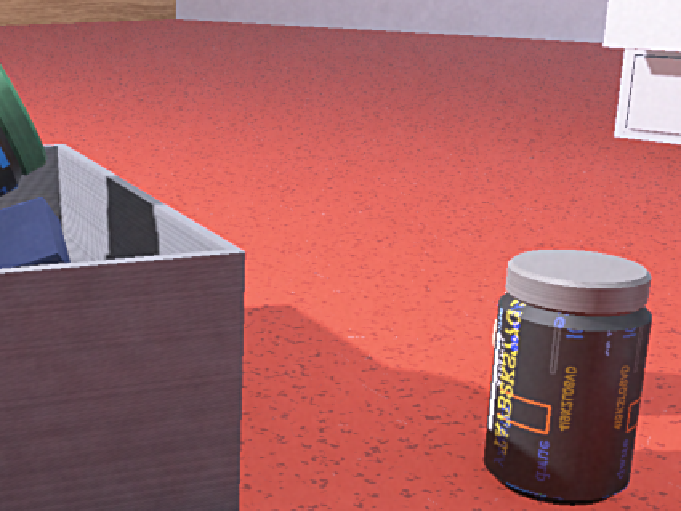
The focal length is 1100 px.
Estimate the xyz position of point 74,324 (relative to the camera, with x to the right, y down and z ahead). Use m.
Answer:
(-0.104, 0.027, 0.422)

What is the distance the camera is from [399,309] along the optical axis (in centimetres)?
79.2

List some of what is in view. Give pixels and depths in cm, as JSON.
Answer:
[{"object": "block", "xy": [24, 236], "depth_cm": 56.4}]

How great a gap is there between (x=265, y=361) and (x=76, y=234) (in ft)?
0.466

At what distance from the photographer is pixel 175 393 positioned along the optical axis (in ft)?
1.478

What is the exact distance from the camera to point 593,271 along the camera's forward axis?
501mm

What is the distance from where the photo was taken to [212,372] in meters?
0.456

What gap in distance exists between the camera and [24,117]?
513mm

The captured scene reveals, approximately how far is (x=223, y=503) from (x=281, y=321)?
28.5 centimetres

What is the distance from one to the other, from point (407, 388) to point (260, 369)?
0.291 ft

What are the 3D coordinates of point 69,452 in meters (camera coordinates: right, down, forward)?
(-0.110, 0.080, 0.434)

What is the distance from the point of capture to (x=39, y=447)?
427 mm

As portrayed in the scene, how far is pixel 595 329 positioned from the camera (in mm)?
484

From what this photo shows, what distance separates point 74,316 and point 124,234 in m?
0.163

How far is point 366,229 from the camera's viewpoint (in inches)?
40.67
